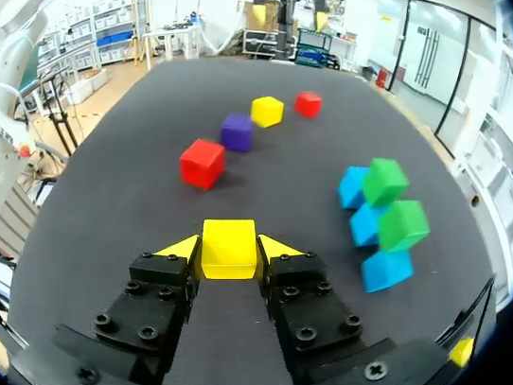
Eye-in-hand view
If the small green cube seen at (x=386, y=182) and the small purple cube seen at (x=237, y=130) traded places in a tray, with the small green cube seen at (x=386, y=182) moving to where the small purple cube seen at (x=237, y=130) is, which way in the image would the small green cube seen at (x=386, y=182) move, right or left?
left

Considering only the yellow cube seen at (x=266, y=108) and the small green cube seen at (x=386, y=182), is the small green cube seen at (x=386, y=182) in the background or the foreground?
the foreground

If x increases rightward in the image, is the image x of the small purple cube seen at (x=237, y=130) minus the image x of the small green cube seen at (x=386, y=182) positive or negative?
negative

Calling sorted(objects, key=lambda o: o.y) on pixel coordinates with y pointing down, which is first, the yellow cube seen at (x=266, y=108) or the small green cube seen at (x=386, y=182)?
the yellow cube

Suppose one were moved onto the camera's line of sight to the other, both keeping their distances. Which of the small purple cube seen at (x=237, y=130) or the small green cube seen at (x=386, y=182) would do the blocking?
the small green cube

